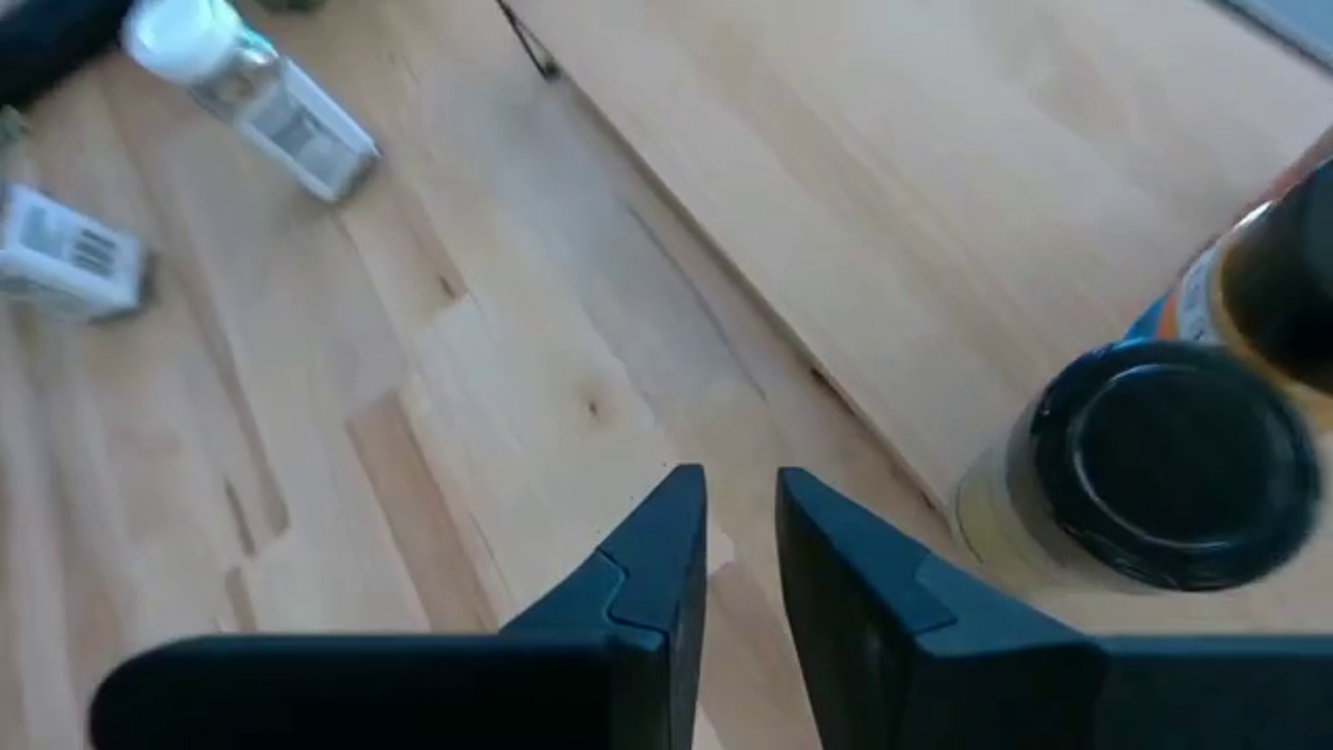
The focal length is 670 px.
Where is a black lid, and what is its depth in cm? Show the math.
Position in the image: (1169, 446)
Opposite edges: (1173, 342), (1173, 588)
Apparent size = 588 - 342 = 246 px
Physical size ~ 4.2 cm
Depth = focal length * physical size / apparent size = 670 * 4.2 / 246 = 11.4 cm
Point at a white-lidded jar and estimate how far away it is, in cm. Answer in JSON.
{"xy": [192, 40], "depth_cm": 28.0}
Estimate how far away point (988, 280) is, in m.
0.237
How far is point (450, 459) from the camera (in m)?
0.314
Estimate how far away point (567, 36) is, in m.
0.317
